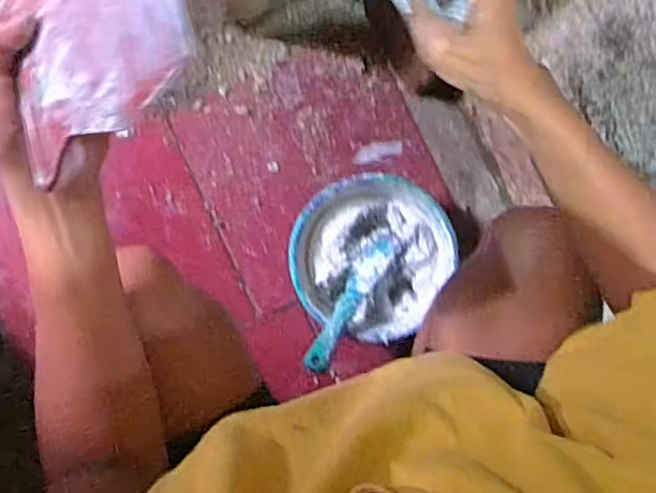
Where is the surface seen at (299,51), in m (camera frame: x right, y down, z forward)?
(-0.038, -0.263, 0.830)

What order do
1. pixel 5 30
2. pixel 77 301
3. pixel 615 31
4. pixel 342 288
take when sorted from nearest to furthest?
pixel 5 30 → pixel 77 301 → pixel 615 31 → pixel 342 288

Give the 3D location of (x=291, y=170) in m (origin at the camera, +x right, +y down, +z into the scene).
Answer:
(-0.049, -0.100, 0.815)

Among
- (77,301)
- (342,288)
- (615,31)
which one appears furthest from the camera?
(342,288)

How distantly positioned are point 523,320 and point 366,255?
12.30 inches

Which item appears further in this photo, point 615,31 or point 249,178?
point 249,178

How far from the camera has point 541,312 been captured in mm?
473

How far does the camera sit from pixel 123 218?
78.7cm

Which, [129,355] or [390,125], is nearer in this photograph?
[129,355]

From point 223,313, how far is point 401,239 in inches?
13.28

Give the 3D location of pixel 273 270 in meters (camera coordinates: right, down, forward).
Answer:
(-0.071, 0.032, 0.808)

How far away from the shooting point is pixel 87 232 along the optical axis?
15.00 inches

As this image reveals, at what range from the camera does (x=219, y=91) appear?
81.6 cm

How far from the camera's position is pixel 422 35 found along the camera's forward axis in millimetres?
346

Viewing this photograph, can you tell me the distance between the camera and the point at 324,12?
0.812 m

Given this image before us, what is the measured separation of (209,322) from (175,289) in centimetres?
4.7

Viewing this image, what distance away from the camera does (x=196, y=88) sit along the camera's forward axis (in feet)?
2.666

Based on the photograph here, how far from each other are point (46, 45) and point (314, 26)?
1.808ft

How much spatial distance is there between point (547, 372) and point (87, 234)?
331 millimetres

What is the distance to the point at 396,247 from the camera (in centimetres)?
78.5

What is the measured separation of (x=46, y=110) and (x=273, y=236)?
0.500 metres

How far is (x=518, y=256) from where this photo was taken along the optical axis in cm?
49.4

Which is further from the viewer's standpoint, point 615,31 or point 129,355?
point 615,31
